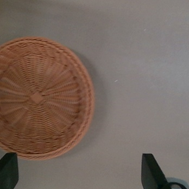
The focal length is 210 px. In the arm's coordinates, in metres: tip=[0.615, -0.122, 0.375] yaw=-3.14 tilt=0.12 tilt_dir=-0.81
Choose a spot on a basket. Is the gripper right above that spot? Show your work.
Basket: at (32, 99)
Spot straight below the gripper: (103, 98)
Gap right in the image ≈ -0.179 m
Gap up in the image ≈ -0.001 m
Image right, in the arm's axes = (cos(yaw), sin(yaw)) = (cos(-3.14), sin(-3.14)) = (-1.000, -0.002)
Image up, in the arm's axes = (-sin(yaw), cos(yaw)) = (0.002, -1.000)
Move = gap right × image right + gap up × image up = -0.179 × (-1.000, -0.002) + (-0.001) × (0.002, -1.000) = (0.179, 0.001) m
New position = tip + move = (0.615, -0.122) + (0.179, 0.001) = (0.794, -0.121) m
Distance to move = √(0.179² + 0.001²) = 0.179 m
Lined up (within 0.02 m)? 0.179 ≥ 0.02, so no
